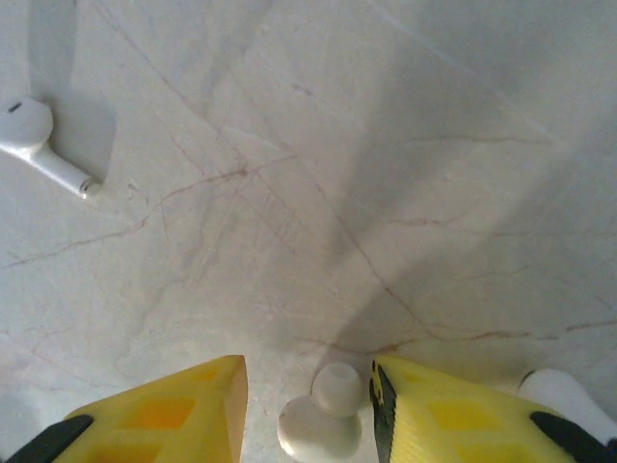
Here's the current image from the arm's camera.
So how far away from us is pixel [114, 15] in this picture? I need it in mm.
89 mm.
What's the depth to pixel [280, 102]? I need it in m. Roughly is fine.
0.08 m.
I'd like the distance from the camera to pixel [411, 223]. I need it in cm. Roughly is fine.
8 cm.
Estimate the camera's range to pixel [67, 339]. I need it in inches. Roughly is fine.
5 in.
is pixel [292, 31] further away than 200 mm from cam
No.
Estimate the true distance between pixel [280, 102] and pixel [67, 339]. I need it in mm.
117 mm.
